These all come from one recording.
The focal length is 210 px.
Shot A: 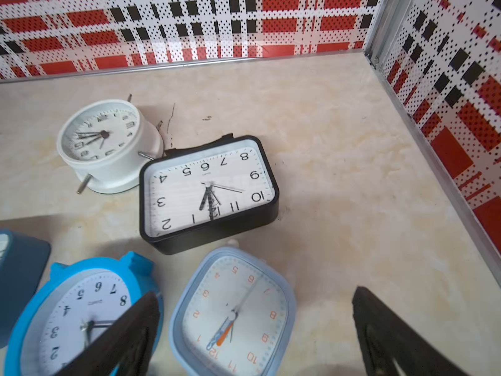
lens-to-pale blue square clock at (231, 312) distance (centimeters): 17.3
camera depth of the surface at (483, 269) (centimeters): 21.2
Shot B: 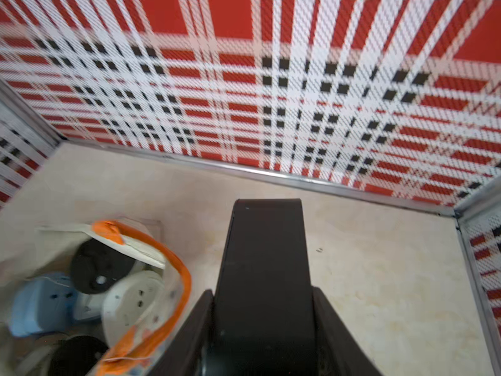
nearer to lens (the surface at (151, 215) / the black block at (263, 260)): black block at (263, 260)
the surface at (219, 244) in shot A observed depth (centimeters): 23.7
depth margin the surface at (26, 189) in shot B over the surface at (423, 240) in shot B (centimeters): 14.2
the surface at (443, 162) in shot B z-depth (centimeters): 43.5
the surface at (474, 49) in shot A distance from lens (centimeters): 27.0
